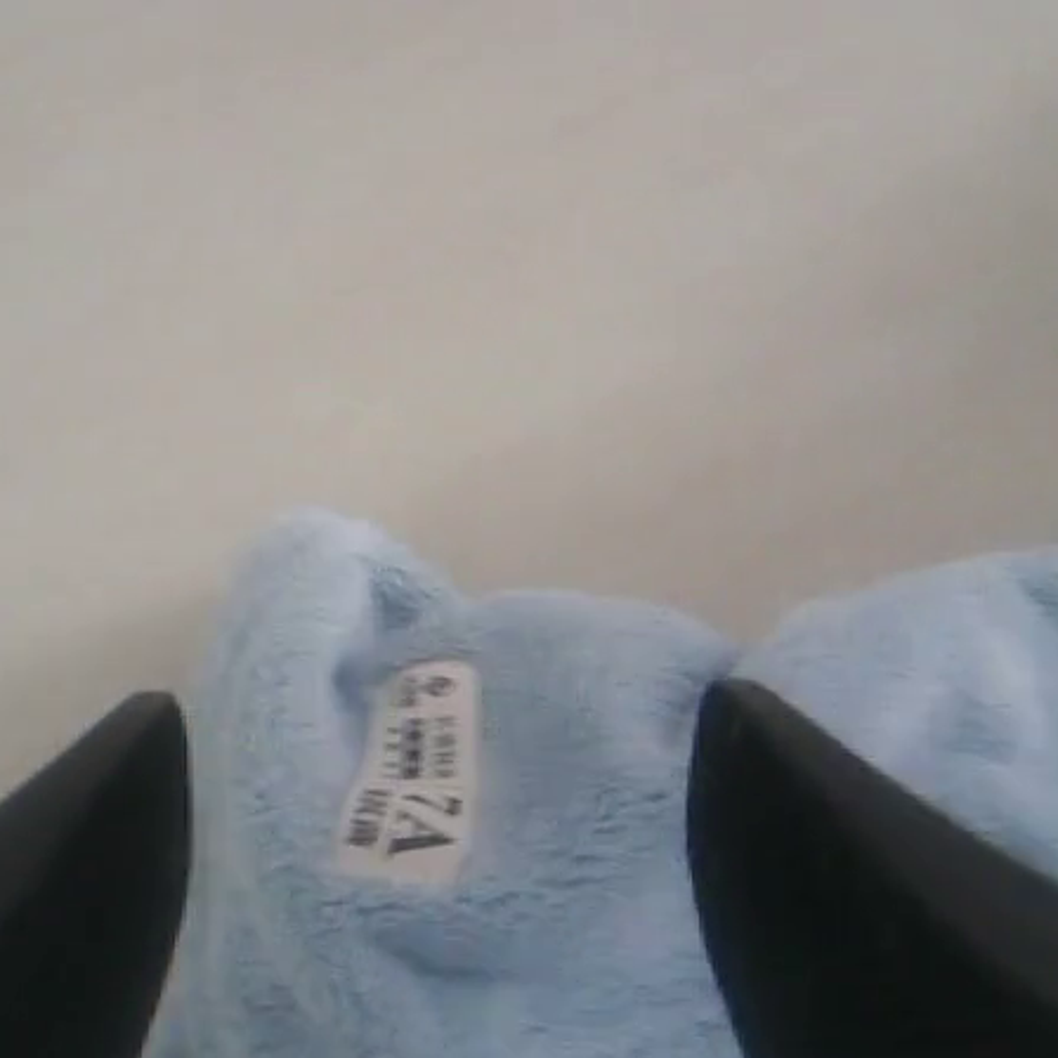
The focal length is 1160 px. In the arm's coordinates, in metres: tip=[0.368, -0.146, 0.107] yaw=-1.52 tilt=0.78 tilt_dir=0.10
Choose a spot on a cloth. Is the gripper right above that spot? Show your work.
Cloth: pixel (563, 948)
Spot straight below the gripper: (470, 893)
Error right in the picture ≈ 0.014 m
Error up in the picture ≈ -0.008 m
Picture right, in the arm's axes = (cos(yaw), sin(yaw)) = (cos(-1.52), sin(-1.52)) = (0.051, -0.999)
Picture up, in the arm's axes = (-sin(yaw), cos(yaw)) = (0.999, 0.051)
Move = error right × picture right + error up × picture up = 0.014 × (0.051, -0.999) + (-0.008) × (0.999, 0.051) = (-0.007, -0.014) m
New position = tip + move = (0.368, -0.146) + (-0.007, -0.014) = (0.361, -0.160) m
Distance to move = √((-0.007)² + (-0.014)²) = 0.016 m
Lined up (within 0.02 m)? 0.016 < 0.02, so yes
